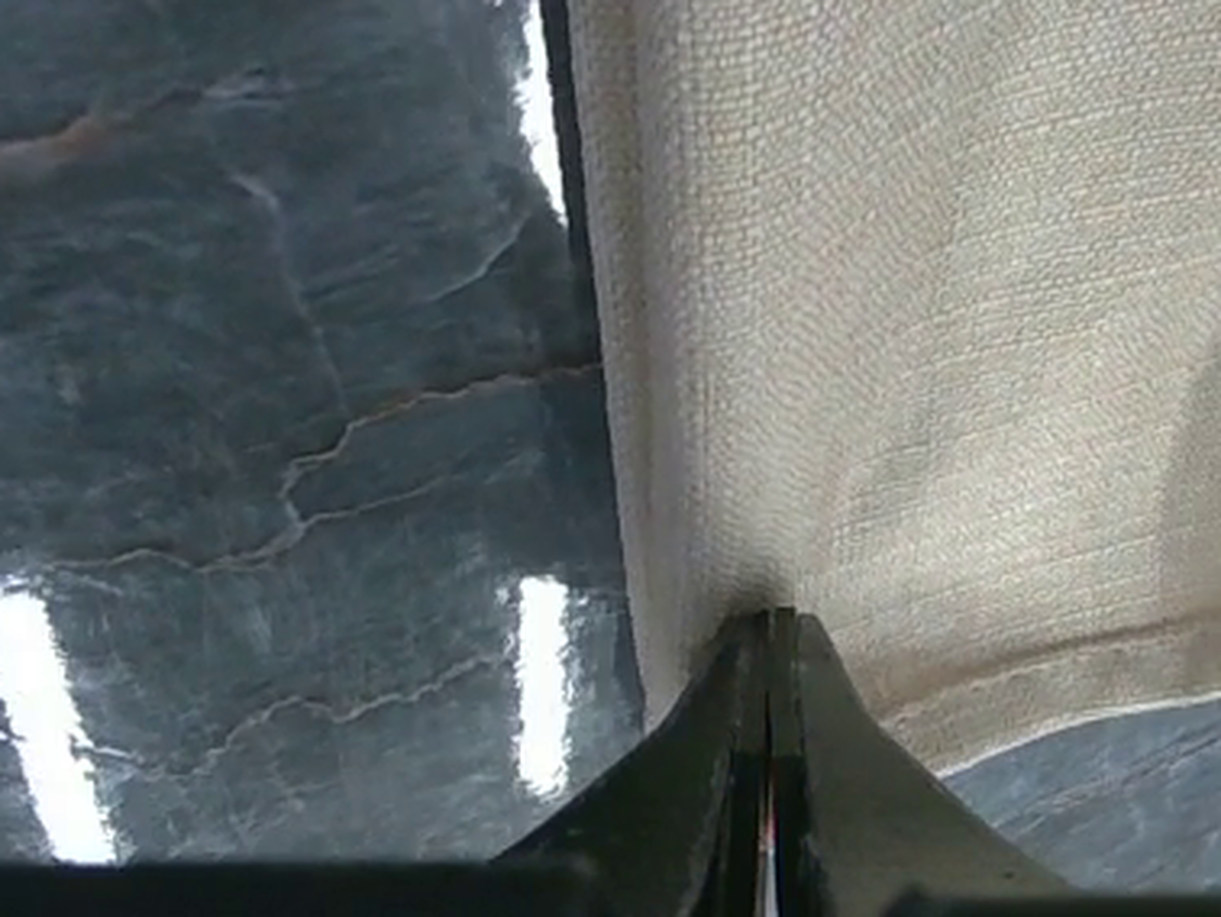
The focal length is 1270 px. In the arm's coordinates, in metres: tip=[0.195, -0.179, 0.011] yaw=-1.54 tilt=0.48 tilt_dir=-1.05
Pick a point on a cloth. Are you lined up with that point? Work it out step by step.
Cloth: at (1193, 169)
Where the gripper would land: (747, 613)
Gap right in the image ≈ 0.056 m
Gap up in the image ≈ 0.047 m
Image right, in the arm's axes = (cos(yaw), sin(yaw)) = (cos(-1.54), sin(-1.54)) = (0.031, -1.000)
Image up, in the arm's axes = (-sin(yaw), cos(yaw)) = (1.000, 0.031)
Move = gap right * image right + gap up * image up = 0.056 * (0.031, -1.000) + 0.047 * (1.000, 0.031) = (0.049, -0.055) m
Goal = tip + move = (0.195, -0.179) + (0.049, -0.055) = (0.244, -0.234) m
Length of the move = sqrt(0.049^2 + (-0.055)^2) = 0.074 m
Lined up (within 0.02 m)? 0.074 >= 0.02, so no
